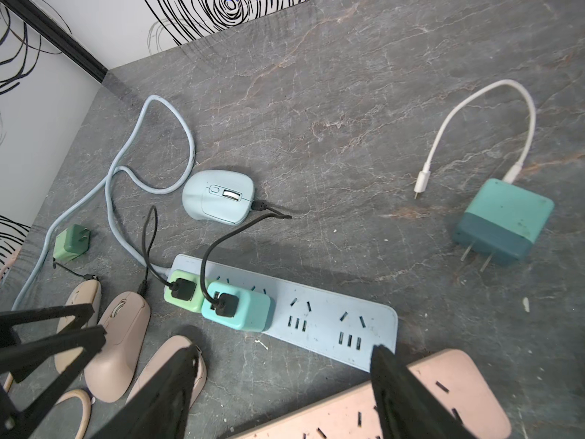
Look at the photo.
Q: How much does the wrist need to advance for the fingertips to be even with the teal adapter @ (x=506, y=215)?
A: 9.0 centimetres
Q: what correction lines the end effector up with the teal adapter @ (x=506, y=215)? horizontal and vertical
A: right: 15.2 centimetres and up: 1.4 centimetres
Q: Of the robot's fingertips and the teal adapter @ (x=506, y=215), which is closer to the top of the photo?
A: the teal adapter @ (x=506, y=215)
